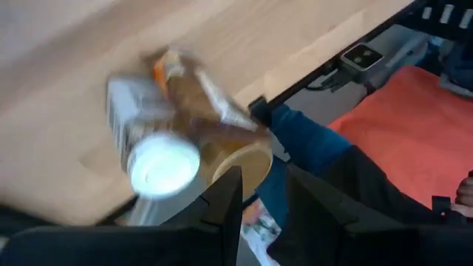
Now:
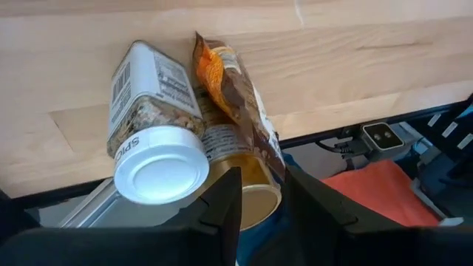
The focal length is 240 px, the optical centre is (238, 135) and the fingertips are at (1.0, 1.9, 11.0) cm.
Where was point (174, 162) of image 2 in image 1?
[168, 159]
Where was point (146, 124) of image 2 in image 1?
[139, 139]
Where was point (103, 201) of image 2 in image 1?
[148, 206]
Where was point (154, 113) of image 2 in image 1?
[140, 130]
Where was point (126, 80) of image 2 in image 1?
[113, 113]
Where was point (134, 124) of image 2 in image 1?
[131, 143]
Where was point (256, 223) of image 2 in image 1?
[260, 181]
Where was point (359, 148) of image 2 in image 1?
[344, 76]
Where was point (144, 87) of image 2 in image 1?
[126, 114]
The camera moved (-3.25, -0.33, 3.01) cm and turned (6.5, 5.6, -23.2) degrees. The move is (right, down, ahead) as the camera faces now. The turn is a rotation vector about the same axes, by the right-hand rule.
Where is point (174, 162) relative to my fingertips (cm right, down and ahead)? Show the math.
Match in image 1: (168, 159)
Lens distortion: small
Corrected for the turn = (168, 159) rotated by (-6.5, -5.6, 23.2) degrees = (132, 152)
Shift in x = 132 - 174 = -42 px
Pixels from centre = 132 - 238 = -106 px
Depth = (focal length * move right - pixels from centre * move ahead) / shift = (240 * (-3.25) - (-106) * 3.01) / (-42) = (-780 - (-319.06)) / (-42) = -460.94 / (-42) = 11.0 cm
Right of the camera = (x - centre x) * depth / focal length = (174 - 238) * 11.0 / 240 = -2.9 cm
Down from the camera = (y - centre y) * depth / focal length = (162 - 135) * 11.0 / 240 = 1.2 cm
From the fingertips = (right, down, depth) - fingertips = (-2.9, 1.2, 11.0) - (1.0, 1.9, 11.0) = (-3.9, -0.7, 0.0) cm
If I closed now, would that point be between the fingertips? maybe
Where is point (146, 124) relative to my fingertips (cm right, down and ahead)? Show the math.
Match in image 1: (139, 139)
Lens distortion: small
Corrected for the turn = (139, 139) rotated by (-6.5, -5.6, 23.2) degrees = (112, 120)
Shift in x = 112 - 146 = -34 px
Pixels from centre = 112 - 238 = -126 px
Depth = (focal length * move right - pixels from centre * move ahead) / shift = (240 * (-3.25) - (-126) * 3.01) / (-34) = (-780 - (-379.26)) / (-34) = -400.74 / (-34) = 11.8 cm
Right of the camera = (x - centre x) * depth / focal length = (146 - 238) * 11.8 / 240 = -4.5 cm
Down from the camera = (y - centre y) * depth / focal length = (124 - 135) * 11.8 / 240 = -0.5 cm
From the fingertips = (right, down, depth) - fingertips = (-4.5, -0.5, 11.8) - (1.0, 1.9, 11.0) = (-5.5, -2.4, 0.8) cm
If I closed now, would that point be between the fingertips? no
